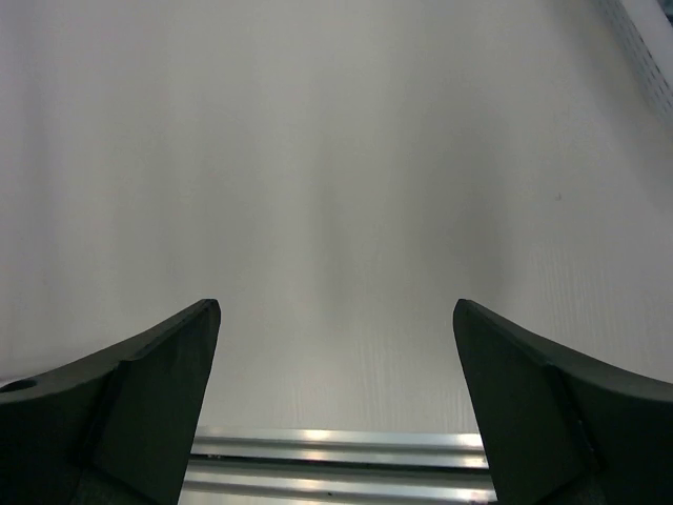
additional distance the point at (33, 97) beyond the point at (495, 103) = 13 cm
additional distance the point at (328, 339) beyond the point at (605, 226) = 5 cm
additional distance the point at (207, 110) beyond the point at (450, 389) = 7 cm
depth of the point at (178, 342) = 11 cm
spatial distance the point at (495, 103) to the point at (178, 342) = 32 cm
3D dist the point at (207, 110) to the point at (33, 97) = 23 cm
